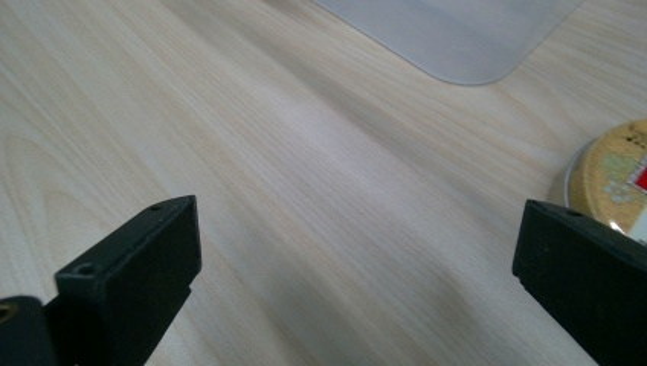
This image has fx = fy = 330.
Q1. Find a small round tin and give the pixel. Answer in JSON.
A1. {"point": [611, 183]}

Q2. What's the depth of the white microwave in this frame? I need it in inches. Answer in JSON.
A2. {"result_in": null}

